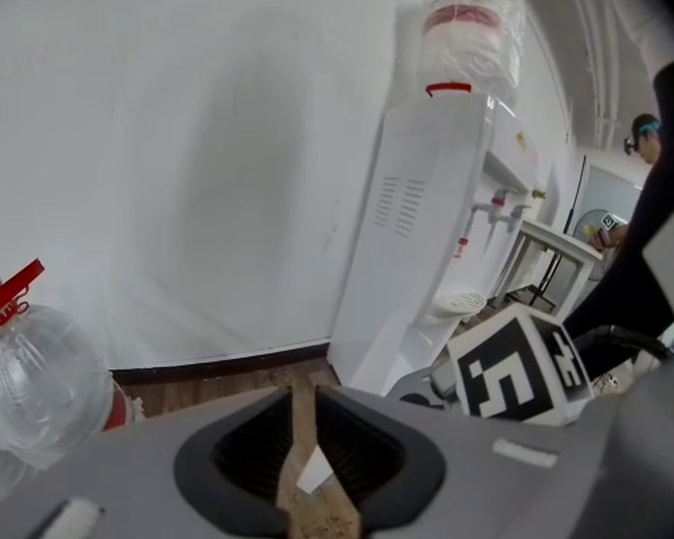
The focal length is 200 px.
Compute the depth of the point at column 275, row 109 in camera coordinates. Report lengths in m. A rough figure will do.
0.34 m

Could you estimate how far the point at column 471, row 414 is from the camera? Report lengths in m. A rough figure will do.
0.09 m

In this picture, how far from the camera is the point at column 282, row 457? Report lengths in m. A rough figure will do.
0.08 m

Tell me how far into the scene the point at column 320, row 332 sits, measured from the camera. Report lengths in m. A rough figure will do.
0.68 m

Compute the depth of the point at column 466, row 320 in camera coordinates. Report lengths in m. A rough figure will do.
1.25 m

